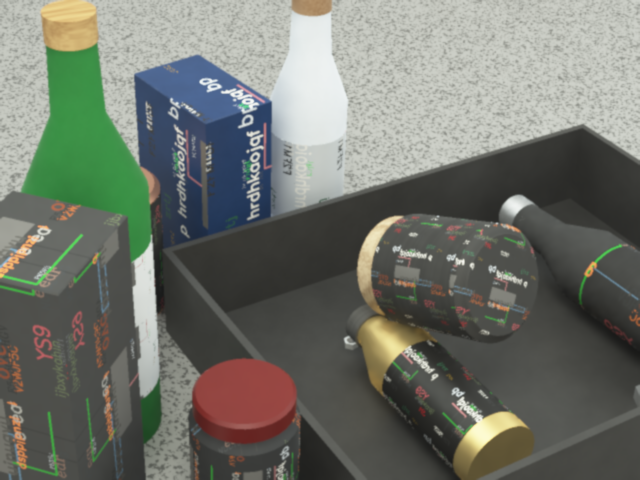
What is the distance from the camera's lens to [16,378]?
0.628 meters

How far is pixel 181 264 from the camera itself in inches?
33.54

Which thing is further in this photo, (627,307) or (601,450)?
(627,307)

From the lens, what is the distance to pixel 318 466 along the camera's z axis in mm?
727

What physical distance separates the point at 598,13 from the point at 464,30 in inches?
6.92

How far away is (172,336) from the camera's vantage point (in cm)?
89.9

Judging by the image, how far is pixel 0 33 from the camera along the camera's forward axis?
133.0cm

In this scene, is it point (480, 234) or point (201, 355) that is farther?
point (201, 355)

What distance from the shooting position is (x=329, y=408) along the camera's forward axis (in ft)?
2.752

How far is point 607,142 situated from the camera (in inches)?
40.04

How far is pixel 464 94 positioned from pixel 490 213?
249mm

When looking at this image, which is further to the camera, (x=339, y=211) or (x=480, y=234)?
(x=339, y=211)

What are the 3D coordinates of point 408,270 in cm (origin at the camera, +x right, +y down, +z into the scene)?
(5.8, 2.0, 79.1)

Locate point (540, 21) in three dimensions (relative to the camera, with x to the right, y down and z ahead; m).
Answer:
(0.257, -0.255, 1.403)

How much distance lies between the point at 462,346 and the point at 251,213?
188 millimetres

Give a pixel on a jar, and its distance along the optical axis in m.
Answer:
(244, 423), 0.665 m

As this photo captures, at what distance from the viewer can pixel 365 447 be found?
80.8 centimetres

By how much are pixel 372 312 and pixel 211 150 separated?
163 mm
